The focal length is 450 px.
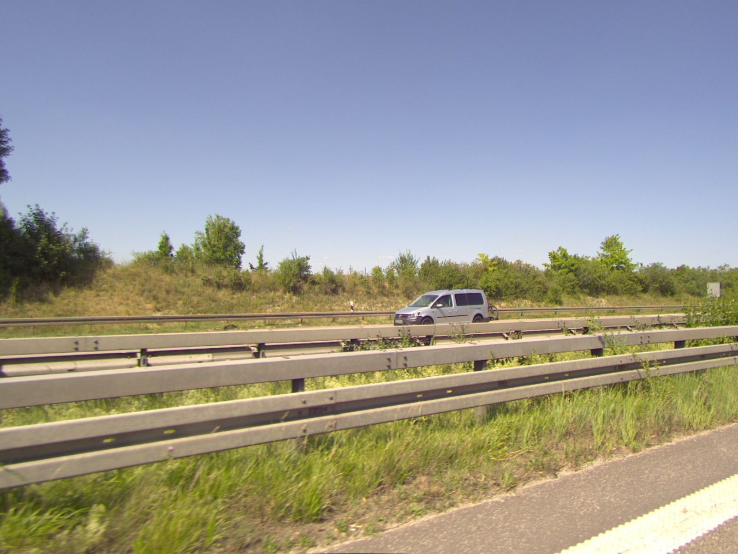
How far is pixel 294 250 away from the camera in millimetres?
34827

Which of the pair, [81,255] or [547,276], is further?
[547,276]

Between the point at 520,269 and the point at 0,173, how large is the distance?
142 ft

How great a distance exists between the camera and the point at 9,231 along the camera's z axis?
2408 cm

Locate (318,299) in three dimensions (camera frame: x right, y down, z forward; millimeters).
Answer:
(-3687, 1575, 32905)

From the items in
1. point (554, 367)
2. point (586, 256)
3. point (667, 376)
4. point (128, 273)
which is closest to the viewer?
point (554, 367)

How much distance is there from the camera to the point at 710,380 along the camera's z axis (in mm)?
5787

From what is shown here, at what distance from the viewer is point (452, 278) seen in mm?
41276

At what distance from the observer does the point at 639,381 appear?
5.56 m

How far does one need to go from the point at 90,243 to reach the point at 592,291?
164ft

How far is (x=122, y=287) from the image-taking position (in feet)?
83.5

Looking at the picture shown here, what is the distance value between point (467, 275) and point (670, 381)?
37.2m

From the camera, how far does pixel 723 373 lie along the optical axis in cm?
618

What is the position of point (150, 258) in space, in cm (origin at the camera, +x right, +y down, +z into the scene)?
(-1477, -119, 3044)

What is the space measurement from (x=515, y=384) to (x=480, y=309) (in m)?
17.1

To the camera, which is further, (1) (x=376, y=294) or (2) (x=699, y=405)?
(1) (x=376, y=294)

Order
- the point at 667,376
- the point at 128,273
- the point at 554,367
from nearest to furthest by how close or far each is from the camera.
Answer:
1. the point at 554,367
2. the point at 667,376
3. the point at 128,273

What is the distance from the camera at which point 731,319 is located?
8592 mm

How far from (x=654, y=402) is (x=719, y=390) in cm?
122

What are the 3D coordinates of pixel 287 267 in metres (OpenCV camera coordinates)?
(-5.98, -0.69, 33.24)

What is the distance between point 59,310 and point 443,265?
29920 millimetres

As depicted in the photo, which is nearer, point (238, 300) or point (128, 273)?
point (128, 273)

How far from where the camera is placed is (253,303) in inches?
1168
